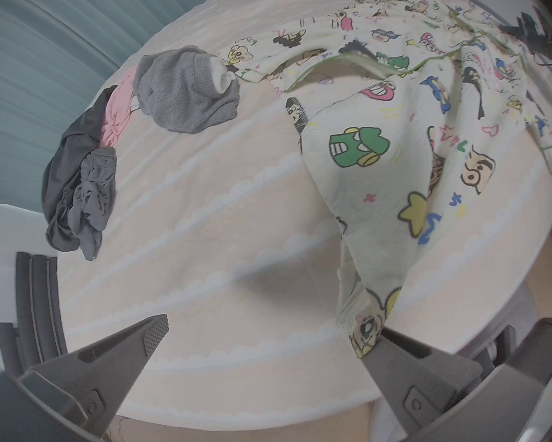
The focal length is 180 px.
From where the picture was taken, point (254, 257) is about 0.160 m away.
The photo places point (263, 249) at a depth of 0.160 m.
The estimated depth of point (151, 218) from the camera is 0.209 m.
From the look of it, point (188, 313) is 0.163 m from the camera.
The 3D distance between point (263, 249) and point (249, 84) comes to 0.230 m.
